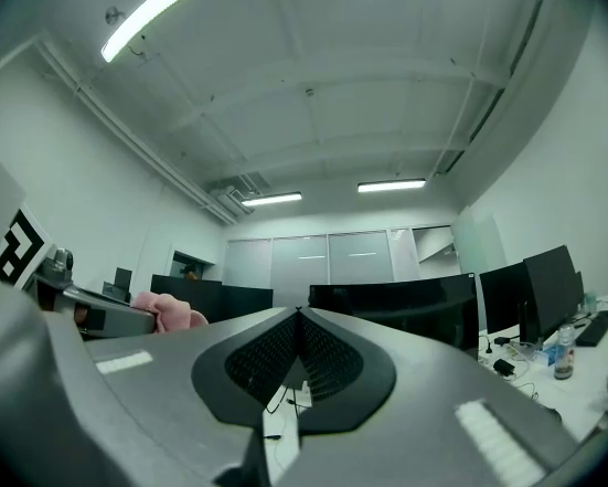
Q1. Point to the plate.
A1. This image doesn't seem to have a plate in it.

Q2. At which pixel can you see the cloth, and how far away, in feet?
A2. x=166, y=309, 0.5 ft

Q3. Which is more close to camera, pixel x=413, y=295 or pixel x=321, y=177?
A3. Pixel x=413, y=295

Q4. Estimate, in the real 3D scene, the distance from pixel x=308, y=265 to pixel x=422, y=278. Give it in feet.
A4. 6.9 ft

